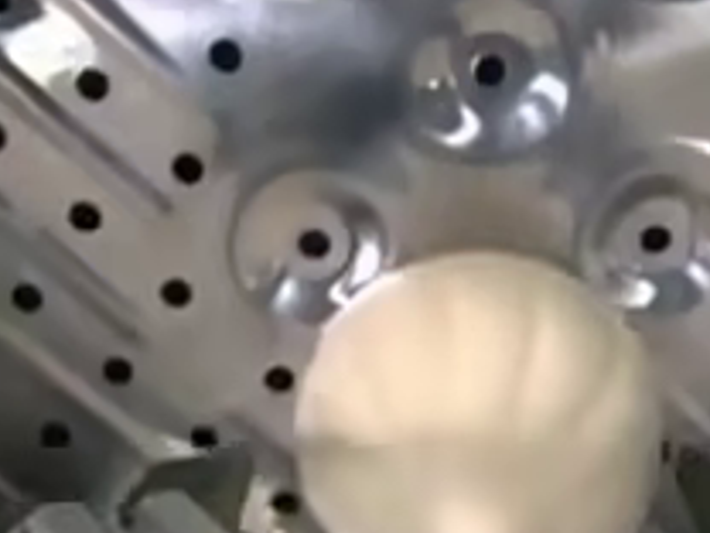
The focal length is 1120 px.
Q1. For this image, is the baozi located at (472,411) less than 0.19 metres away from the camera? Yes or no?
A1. no

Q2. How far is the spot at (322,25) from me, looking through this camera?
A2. About 0.224 metres.

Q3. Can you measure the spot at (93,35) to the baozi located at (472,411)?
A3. Approximately 0.109 metres.

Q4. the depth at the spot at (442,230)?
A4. About 0.240 metres from the camera.

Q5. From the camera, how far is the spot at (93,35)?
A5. Depth: 0.226 metres.

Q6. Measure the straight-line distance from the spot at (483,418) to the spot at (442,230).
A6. About 0.041 metres apart.

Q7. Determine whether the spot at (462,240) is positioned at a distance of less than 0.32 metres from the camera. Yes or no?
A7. yes

